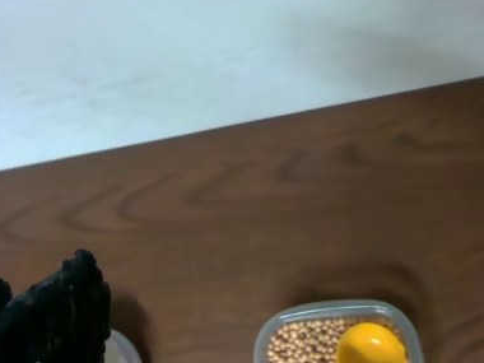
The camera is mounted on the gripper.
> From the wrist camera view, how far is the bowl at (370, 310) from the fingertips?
About 357 mm.
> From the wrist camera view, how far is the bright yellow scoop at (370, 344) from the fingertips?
About 369 mm.
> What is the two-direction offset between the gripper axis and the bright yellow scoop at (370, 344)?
Right by 72 mm and down by 293 mm.
